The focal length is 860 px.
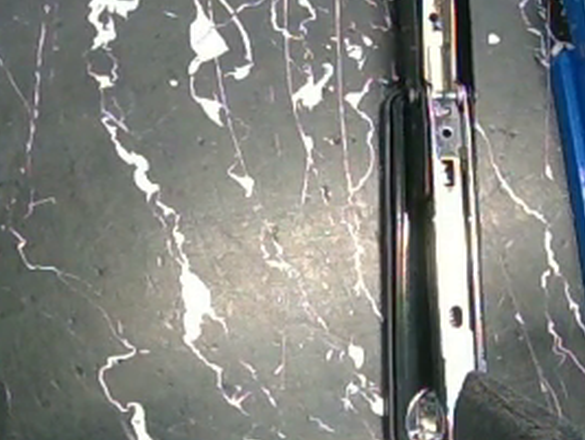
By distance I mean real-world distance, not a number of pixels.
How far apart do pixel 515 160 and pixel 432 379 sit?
102mm

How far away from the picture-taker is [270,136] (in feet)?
1.175

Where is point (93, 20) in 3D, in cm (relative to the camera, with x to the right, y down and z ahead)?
(-8.3, -8.2, 35.7)

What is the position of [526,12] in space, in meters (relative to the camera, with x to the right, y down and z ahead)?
(0.100, -0.088, 0.381)

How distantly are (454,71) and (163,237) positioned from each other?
0.132 metres

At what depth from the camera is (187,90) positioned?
35.7 centimetres

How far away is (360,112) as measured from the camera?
14.35 inches

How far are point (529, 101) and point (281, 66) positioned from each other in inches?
4.17

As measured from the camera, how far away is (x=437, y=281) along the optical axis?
32.8cm

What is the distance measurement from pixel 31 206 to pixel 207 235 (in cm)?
7.1

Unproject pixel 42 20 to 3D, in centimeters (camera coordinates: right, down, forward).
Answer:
(-10.3, -8.2, 35.4)

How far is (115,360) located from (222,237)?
0.065 meters

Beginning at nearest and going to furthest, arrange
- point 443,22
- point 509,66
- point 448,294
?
point 448,294 < point 443,22 < point 509,66

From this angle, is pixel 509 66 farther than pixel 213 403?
Yes

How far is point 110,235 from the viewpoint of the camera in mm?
343

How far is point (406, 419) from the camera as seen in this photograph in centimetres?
34.1

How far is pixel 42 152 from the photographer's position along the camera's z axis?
13.60 inches

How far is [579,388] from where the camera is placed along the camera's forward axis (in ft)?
1.172

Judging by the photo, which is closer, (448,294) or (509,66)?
(448,294)

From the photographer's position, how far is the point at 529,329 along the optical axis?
35.9 centimetres

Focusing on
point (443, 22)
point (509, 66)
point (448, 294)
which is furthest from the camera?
point (509, 66)

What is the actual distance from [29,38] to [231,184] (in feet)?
0.337

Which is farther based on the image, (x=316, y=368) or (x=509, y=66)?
(x=509, y=66)
